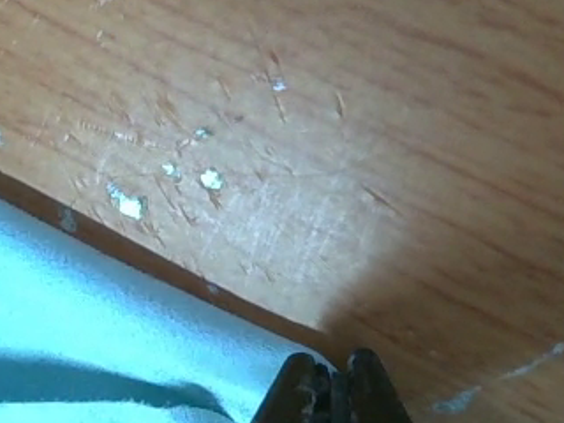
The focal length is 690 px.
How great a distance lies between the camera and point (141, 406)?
0.110m

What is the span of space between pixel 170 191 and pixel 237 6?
29mm

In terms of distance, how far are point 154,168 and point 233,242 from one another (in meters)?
0.016

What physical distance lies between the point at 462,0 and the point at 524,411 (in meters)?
0.053

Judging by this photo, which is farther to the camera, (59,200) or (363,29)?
(59,200)

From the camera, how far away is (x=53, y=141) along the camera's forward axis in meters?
0.106

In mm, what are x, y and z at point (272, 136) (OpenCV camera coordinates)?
(-1, -10, 91)

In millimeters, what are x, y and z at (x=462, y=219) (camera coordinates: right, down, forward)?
(22, 1, 85)

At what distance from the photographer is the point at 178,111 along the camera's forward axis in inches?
3.76

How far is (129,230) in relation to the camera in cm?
10.6

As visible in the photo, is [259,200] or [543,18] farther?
[259,200]

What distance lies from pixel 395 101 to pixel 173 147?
33mm

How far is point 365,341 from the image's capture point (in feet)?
0.315

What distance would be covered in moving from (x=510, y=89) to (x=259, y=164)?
3.4 centimetres

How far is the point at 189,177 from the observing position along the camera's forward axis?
98 millimetres

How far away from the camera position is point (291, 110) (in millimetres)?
89

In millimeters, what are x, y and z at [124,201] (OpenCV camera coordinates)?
(-23, -2, 104)

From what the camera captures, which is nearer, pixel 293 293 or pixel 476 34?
pixel 476 34

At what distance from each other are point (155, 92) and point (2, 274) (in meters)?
0.041

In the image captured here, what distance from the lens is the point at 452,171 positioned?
0.273 ft

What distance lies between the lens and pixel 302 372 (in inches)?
3.39
